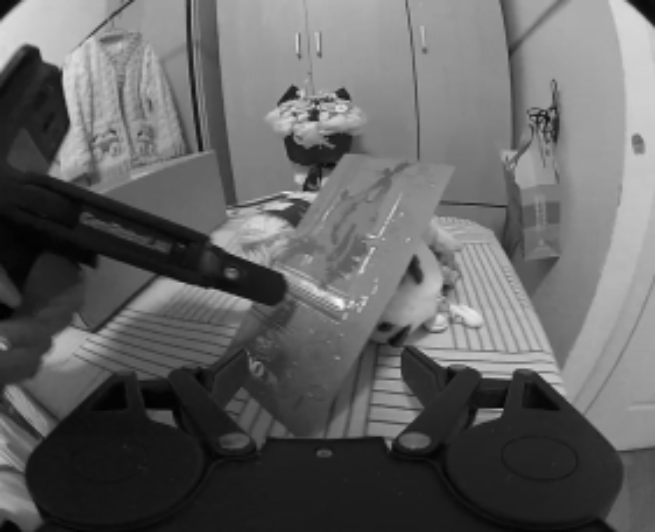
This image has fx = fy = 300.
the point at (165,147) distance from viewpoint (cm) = 106.3
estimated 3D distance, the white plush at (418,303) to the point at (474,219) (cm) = 101.8
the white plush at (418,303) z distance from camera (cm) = 18.2
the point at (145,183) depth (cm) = 27.8
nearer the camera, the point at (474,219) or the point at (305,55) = point at (305,55)
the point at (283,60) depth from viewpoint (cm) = 86.9
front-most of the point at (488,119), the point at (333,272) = point at (333,272)
